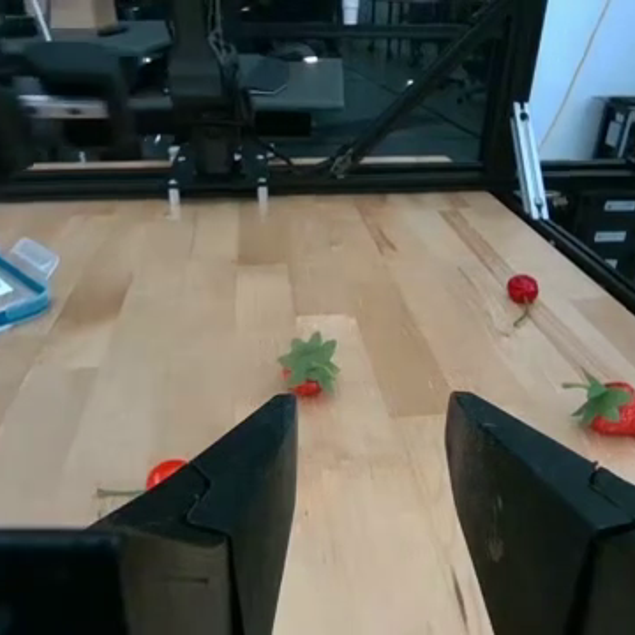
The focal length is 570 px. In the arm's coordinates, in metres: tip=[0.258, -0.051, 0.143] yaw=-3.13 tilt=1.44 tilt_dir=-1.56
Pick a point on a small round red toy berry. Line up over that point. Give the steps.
Small round red toy berry: pixel (521, 283)
Going straight down, the gripper lands: below the picture
Gap right in the picture ≈ 0.160 m
Gap up in the picture ≈ 0.357 m
Picture right, in the arm's axes = (cos(yaw), sin(yaw)) = (cos(-3.13), sin(-3.13)) = (-1.000, -0.012)
Picture up, in the arm's axes = (-sin(yaw), cos(yaw)) = (0.012, -1.000)
Move = gap right × picture right + gap up × picture up = 0.160 × (-1.000, -0.012) + 0.357 × (0.012, -1.000) = (-0.156, -0.359) m
New position = tip + move = (0.258, -0.051) + (-0.156, -0.359) = (0.102, -0.410) m
Distance to move = √((-0.156)² + (-0.359)²) = 0.391 m
Lined up before the move (within 0.02 m)? 0.391 ≥ 0.02, so no
